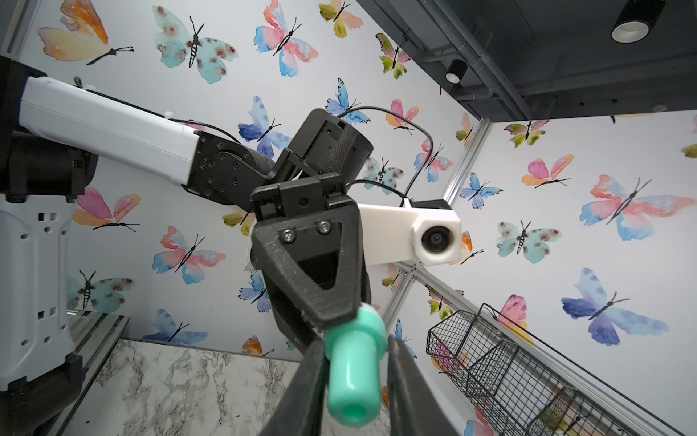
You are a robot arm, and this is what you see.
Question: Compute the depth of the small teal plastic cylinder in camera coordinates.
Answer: 2.6 inches, roughly.

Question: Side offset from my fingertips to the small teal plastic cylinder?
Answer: Around 0.1 inches right.

